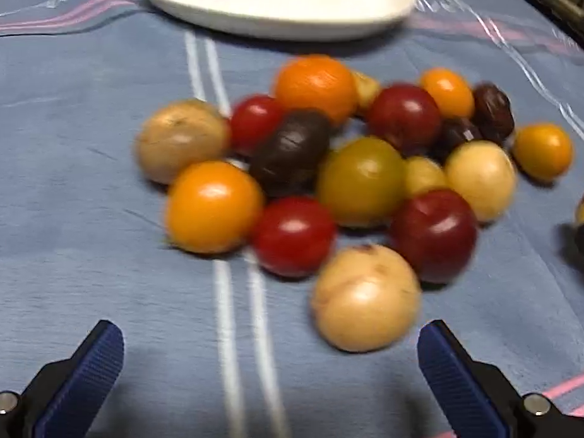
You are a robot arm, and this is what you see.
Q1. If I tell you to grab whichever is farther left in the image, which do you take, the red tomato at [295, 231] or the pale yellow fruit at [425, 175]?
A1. the red tomato

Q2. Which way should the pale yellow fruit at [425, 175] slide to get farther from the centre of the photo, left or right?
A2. right

